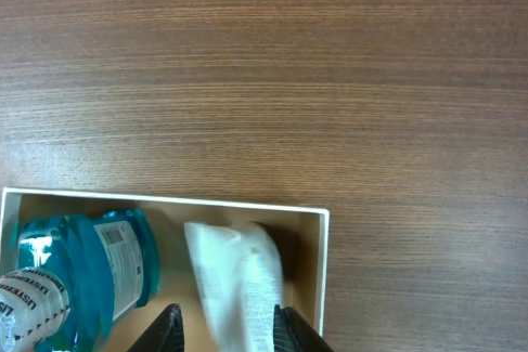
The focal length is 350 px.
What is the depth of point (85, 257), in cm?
17.4
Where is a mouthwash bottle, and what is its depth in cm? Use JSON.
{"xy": [49, 308], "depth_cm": 14.1}
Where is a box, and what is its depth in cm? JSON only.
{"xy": [295, 224], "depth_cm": 28.9}
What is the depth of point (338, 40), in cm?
29.6
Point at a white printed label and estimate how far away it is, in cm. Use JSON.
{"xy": [116, 234], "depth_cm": 21.7}
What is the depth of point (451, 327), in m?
0.288
